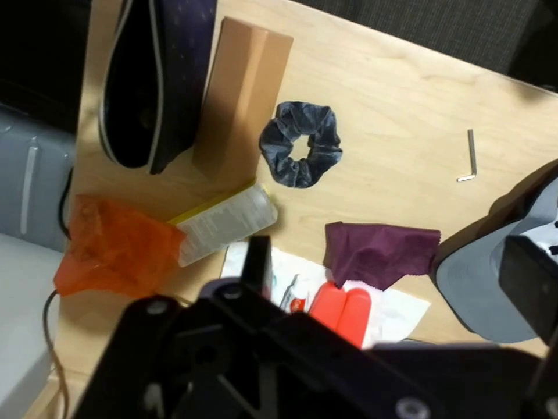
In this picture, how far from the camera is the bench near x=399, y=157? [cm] The bench near x=399, y=157 is at a depth of 48.3 centimetres.
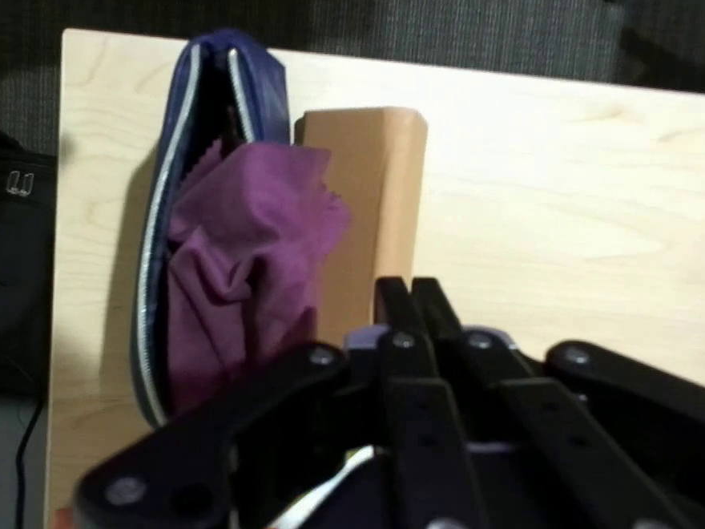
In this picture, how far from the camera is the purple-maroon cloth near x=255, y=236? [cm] The purple-maroon cloth near x=255, y=236 is at a depth of 19.6 centimetres.
